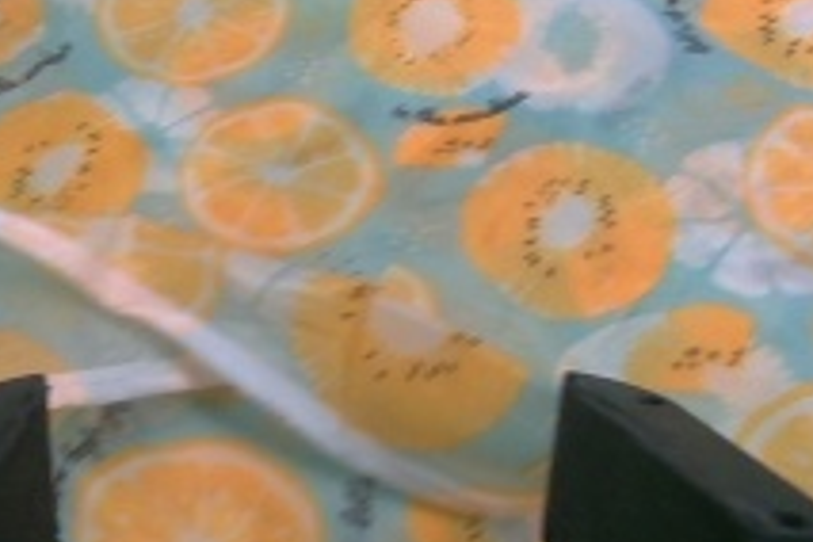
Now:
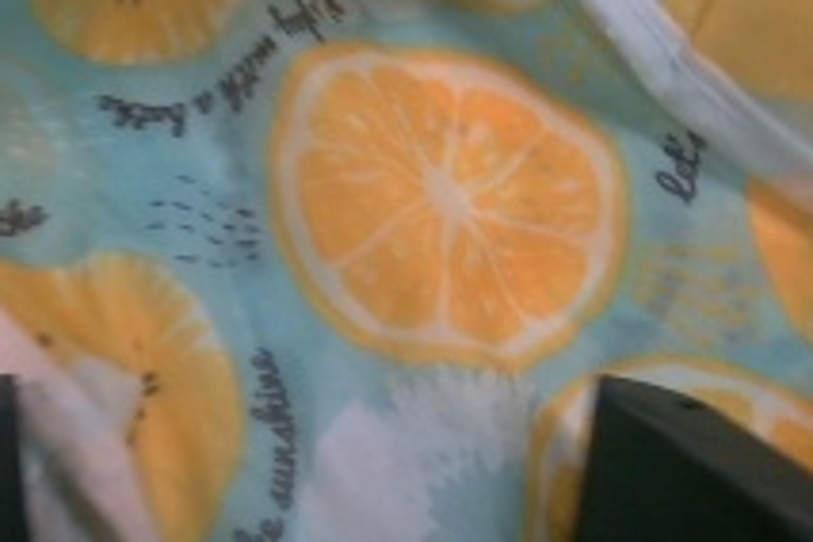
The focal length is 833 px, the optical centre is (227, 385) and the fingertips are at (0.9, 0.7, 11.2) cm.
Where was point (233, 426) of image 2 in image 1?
out of view
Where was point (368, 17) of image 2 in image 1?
[140, 426]
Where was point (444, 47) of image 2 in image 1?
[198, 435]
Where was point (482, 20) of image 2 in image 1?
[219, 414]
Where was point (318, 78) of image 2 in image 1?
[96, 491]
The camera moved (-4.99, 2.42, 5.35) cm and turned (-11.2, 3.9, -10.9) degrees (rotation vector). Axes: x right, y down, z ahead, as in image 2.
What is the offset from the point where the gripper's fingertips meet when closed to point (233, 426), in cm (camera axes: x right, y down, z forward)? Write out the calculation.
Match in image 1: out of view, so can't triangulate
Depth by eye ≈ 10.4 cm
Right of the camera = (x − centre x) × depth ÷ focal length = (233 − 227) × 10.4 ÷ 833 = 0.1 cm
Down from the camera = (y − centre y) × depth ÷ focal length = (426 − 385) × 10.4 ÷ 833 = 0.5 cm
From the fingertips = (right, down, depth) − fingertips = (0.1, 0.5, 10.4) − (0.9, 0.7, 11.2) = (-0.8, -0.2, -0.8) cm
Between the fingers? yes
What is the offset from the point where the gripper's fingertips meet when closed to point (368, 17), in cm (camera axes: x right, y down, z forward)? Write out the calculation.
Match in image 1: (140, 426)
Lens distortion: small
Corrected for the turn = (140, 426) rotated by (11.2, -3.9, 10.9) degrees = (90, 240)
Shift in x = 90 − 368 = -278 px
Pixels from centre = 90 − 227 = -137 px
Depth = (focal length × move right − pixels from centre × move ahead) ÷ shift = (833 × (-4.99) − (-137) × 5.35) ÷ (-278) = (-4156.67 − (-732.95)) ÷ (-278) = -3423.72 ÷ (-278) = 12.3 cm
Right of the camera = (x − centre x) × depth ÷ focal length = (368 − 227) × 12.3 ÷ 833 = 2.1 cm
Down from the camera = (y − centre y) × depth ÷ focal length = (17 − 385) × 12.3 ÷ 833 = -5.4 cm
From the fingertips = (right, down, depth) − fingertips = (2.1, -5.4, 12.3) − (0.9, 0.7, 11.2) = (1.2, -6.1, 1.1) cm
Between the fingers? no
